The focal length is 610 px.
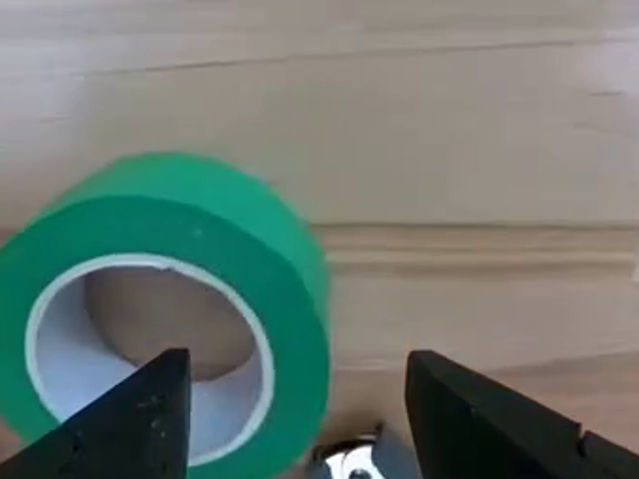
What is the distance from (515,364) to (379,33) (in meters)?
0.07

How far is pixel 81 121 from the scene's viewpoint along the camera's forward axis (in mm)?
107

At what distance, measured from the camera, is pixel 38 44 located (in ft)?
0.34

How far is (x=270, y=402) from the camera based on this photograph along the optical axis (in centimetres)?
10.1

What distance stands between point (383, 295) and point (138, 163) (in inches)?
2.09

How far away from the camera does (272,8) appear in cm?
10.1

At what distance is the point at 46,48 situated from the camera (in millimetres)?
102

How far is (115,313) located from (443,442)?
0.232 ft

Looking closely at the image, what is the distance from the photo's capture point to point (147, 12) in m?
0.10

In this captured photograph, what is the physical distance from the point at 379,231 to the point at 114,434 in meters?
0.07

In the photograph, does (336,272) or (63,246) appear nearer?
(63,246)

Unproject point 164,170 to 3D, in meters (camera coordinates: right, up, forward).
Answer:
(-0.026, 0.011, 0.099)

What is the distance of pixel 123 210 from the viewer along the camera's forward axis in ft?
0.28

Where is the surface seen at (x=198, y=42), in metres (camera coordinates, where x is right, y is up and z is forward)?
(-0.020, 0.033, 0.103)

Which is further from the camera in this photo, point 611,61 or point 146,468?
point 611,61

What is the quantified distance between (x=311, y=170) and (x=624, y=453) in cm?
6.5

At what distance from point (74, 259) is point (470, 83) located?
70 mm

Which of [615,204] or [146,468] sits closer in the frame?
[146,468]

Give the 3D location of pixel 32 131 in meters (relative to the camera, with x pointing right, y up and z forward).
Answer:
(-0.053, 0.020, 0.108)

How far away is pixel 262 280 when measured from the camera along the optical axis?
0.300 ft

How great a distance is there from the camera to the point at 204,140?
4.31 inches
